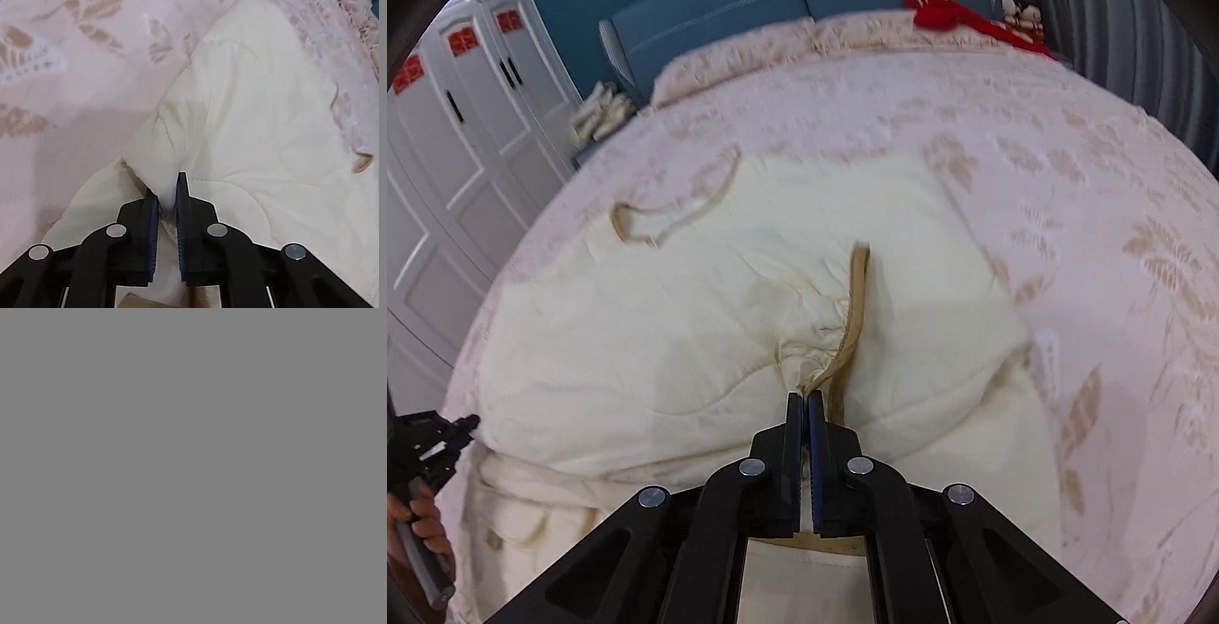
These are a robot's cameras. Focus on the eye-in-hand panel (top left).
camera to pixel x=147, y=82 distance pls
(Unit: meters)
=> Around 0.168 m.
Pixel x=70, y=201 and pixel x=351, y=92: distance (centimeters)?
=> My estimate is 61.6 cm.
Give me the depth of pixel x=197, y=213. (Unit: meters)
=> It's about 0.090 m away.
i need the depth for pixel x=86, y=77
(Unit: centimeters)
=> Maybe 14.0 cm.
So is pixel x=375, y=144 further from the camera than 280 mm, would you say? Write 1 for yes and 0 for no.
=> 1
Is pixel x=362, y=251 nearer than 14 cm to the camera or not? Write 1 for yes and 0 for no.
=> 0
